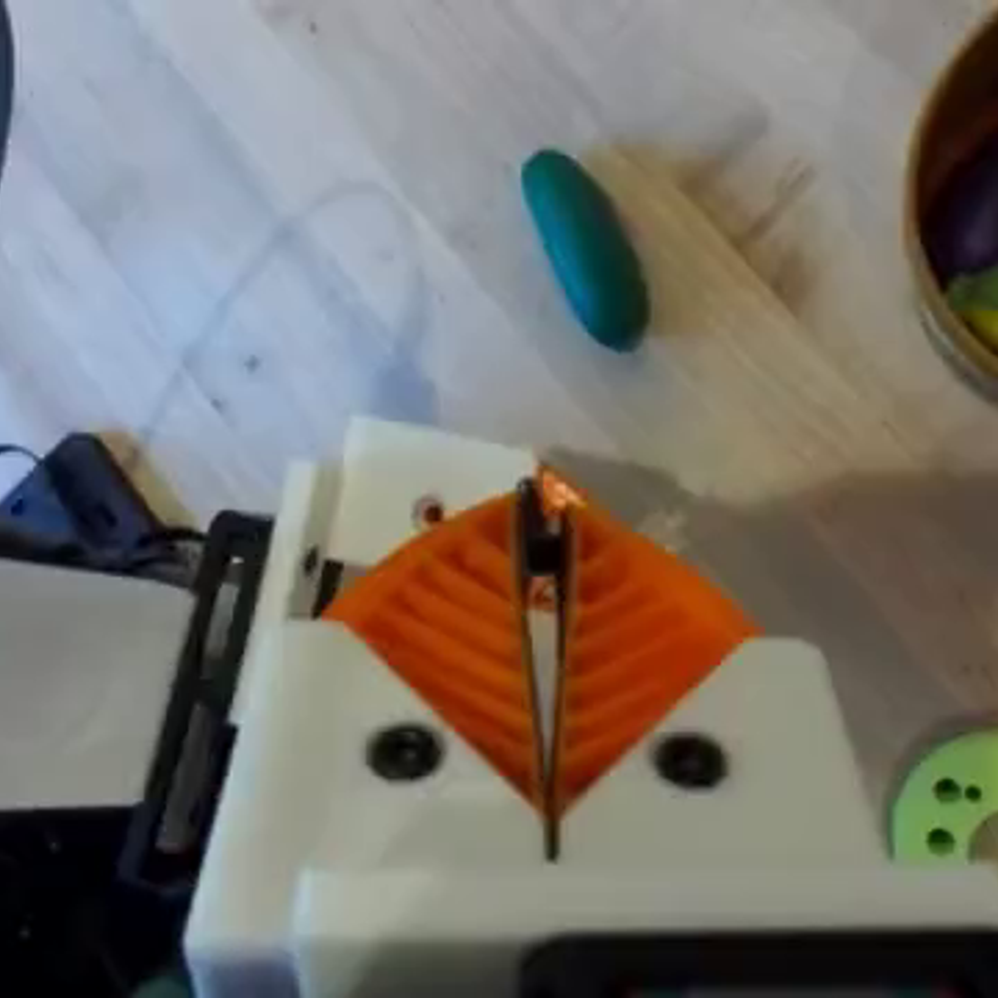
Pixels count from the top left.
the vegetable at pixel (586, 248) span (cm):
9
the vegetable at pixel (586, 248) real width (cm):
3
